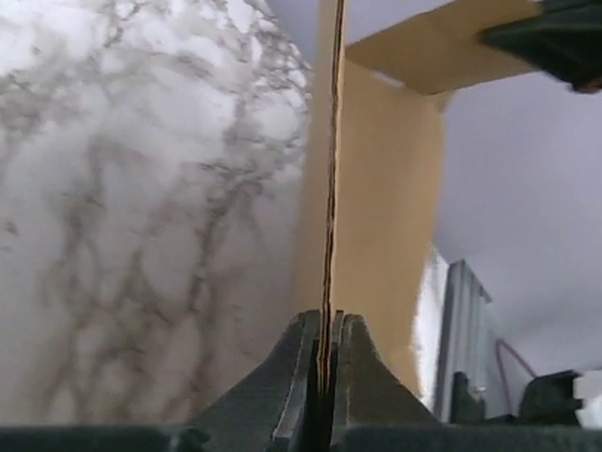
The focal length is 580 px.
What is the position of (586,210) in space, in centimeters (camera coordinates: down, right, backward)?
(-2.2, 38.7, -75.1)

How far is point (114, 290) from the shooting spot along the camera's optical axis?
0.36 meters

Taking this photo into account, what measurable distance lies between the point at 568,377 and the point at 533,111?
12.99 inches

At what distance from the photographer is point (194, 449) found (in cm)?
4.1

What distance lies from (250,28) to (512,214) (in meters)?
0.43

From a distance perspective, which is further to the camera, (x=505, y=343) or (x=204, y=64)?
(x=505, y=343)

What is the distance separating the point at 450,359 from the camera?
70.6 centimetres

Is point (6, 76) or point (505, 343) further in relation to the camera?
point (505, 343)

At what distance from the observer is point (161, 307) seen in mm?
387

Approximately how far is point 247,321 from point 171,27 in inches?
10.49

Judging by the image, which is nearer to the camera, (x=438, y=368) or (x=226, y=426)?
(x=226, y=426)

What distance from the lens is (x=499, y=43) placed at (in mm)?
384

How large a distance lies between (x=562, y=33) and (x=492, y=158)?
39.6cm

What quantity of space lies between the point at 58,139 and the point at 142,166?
6.3cm

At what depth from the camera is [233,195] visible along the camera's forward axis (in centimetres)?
49.6

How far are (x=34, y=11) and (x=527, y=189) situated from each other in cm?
60.9

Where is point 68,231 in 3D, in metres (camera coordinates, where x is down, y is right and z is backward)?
(0.003, -0.137, -0.358)

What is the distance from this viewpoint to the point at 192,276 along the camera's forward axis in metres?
0.42

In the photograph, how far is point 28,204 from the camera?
34.4cm

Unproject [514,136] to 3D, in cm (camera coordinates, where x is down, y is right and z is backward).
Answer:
(-11.5, 27.6, -72.9)

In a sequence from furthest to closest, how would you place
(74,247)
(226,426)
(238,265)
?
(238,265) > (74,247) > (226,426)

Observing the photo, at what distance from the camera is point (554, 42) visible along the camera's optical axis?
1.233 feet

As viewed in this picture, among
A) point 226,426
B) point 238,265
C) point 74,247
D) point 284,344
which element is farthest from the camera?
point 238,265
